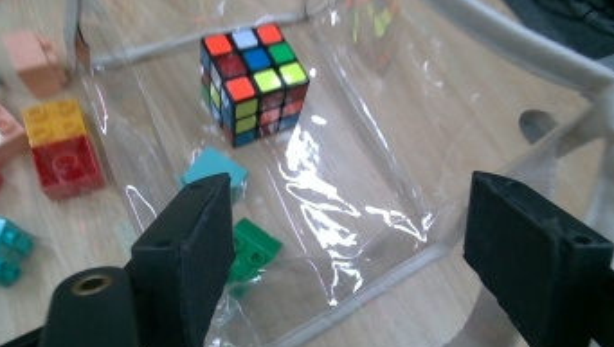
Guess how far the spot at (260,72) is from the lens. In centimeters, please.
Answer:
~25.5 centimeters.
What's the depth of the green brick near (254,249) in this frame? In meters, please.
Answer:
~0.245 meters.
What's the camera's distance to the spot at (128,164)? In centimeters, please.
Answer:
~27.1 centimeters.
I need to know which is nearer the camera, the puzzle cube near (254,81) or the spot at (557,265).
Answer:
The spot at (557,265).
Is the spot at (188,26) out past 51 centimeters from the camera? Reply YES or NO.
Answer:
NO.
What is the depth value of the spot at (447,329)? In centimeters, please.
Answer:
~26.8 centimeters.
